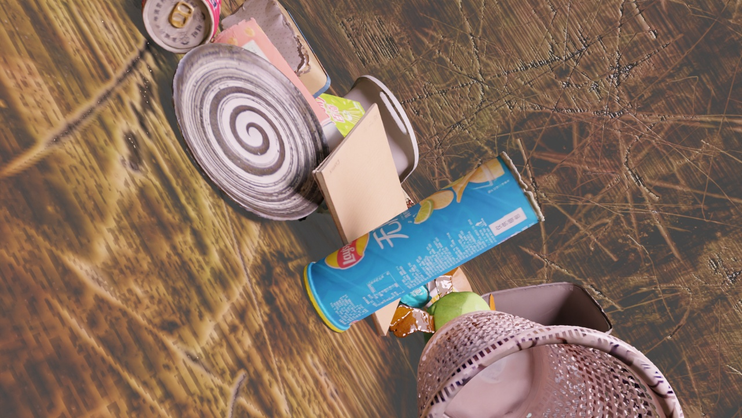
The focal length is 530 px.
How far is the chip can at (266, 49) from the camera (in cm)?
59.2
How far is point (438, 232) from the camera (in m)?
0.446
